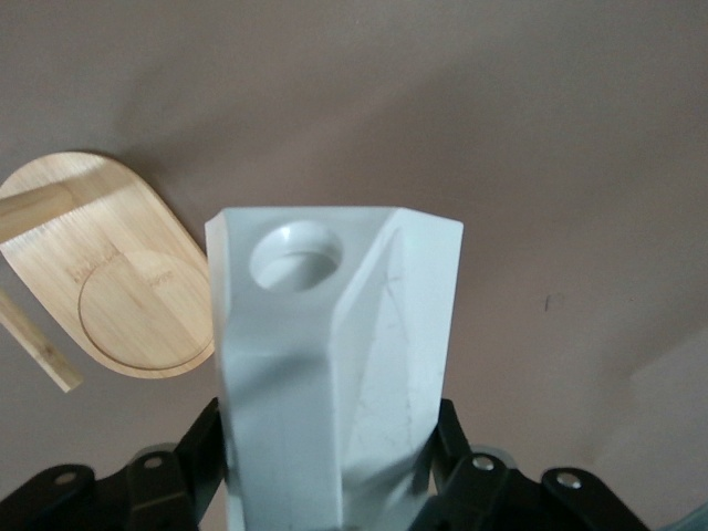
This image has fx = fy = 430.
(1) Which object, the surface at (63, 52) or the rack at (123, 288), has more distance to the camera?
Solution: rack at (123, 288)
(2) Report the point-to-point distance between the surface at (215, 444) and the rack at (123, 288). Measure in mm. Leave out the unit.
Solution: 296
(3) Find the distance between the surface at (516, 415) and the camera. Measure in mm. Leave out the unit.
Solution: 546
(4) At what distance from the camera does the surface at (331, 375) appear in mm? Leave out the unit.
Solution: 101
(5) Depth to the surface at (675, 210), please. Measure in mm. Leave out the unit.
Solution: 498
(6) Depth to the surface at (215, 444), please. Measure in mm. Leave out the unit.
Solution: 132
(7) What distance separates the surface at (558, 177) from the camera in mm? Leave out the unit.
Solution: 449
